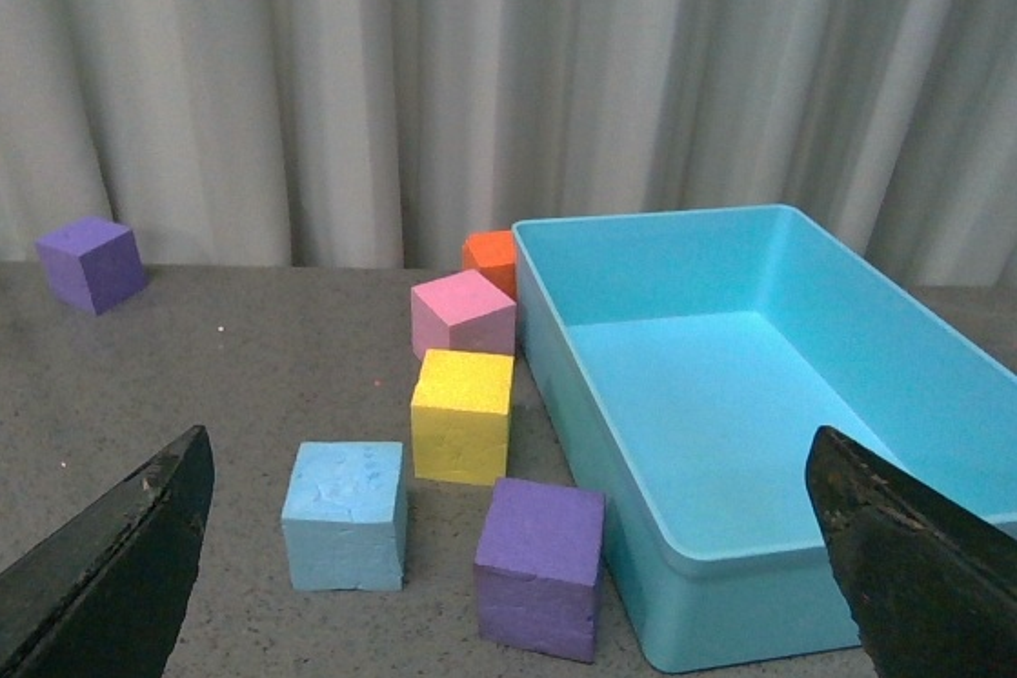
the block near 537,555 width	6 centimetres.
the purple cube near 90,257 width	8 centimetres.
width of the yellow cube near 461,406	6 centimetres.
